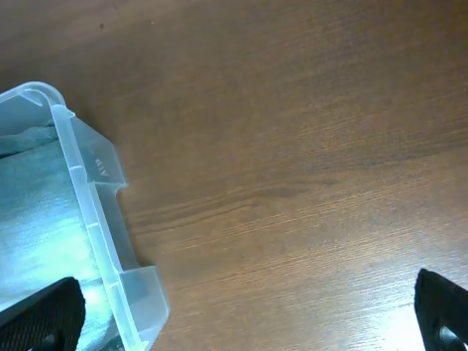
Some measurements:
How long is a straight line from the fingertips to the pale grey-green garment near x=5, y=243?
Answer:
0.402 metres.
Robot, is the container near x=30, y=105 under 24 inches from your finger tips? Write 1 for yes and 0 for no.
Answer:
1
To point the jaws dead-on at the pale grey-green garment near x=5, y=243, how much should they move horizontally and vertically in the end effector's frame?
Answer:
Left by 0.278 metres; down by 0.160 metres.
